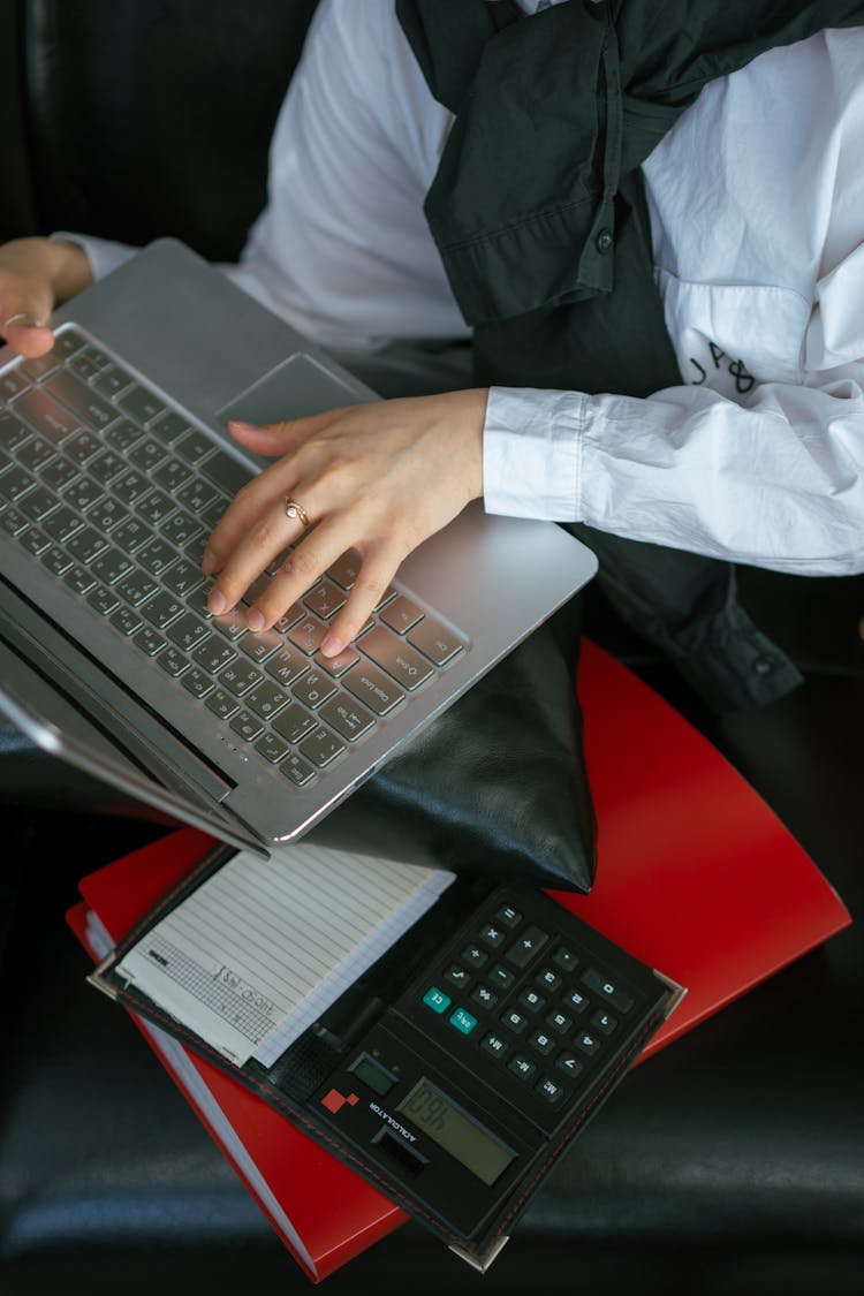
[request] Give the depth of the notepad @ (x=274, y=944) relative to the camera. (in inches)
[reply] 32.8
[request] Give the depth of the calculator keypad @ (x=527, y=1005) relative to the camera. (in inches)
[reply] 32.1
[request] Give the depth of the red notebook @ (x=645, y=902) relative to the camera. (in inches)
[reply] 34.0
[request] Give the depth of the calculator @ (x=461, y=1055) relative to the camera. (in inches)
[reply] 31.7
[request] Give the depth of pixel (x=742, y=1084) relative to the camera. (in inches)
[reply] 33.7
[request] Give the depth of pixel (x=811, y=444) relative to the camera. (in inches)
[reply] 32.1
